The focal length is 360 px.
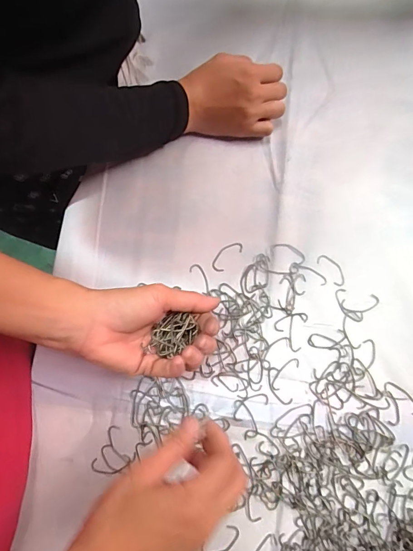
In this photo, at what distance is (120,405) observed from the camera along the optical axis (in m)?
0.352

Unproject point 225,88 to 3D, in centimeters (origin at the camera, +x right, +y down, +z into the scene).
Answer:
(2.0, -19.5, 37.3)

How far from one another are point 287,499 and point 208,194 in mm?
314

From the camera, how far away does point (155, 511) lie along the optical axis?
0.723 feet

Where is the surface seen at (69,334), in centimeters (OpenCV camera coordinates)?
(-10.4, 4.5, 27.2)

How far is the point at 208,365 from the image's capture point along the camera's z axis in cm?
35.9

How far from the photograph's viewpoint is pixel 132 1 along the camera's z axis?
31.3 centimetres

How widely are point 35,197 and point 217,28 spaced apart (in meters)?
0.313

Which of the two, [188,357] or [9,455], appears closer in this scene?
[188,357]

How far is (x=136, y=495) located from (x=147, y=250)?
0.231 meters

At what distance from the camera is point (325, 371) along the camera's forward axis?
357mm

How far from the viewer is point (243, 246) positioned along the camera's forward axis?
38.6cm

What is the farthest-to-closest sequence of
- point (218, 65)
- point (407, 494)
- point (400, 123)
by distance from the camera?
point (400, 123), point (218, 65), point (407, 494)

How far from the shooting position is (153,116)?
35.8cm

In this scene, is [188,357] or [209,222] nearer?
[188,357]

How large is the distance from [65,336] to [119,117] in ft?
0.663

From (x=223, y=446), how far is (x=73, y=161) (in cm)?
25.9

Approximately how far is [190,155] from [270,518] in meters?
0.379

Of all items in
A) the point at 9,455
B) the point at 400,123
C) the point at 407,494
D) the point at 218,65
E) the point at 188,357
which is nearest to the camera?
the point at 188,357

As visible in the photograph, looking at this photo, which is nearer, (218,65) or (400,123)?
(218,65)

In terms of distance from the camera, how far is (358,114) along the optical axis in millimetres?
416

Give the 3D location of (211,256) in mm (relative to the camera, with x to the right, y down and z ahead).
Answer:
(5, -20, 384)

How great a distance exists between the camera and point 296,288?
375 millimetres
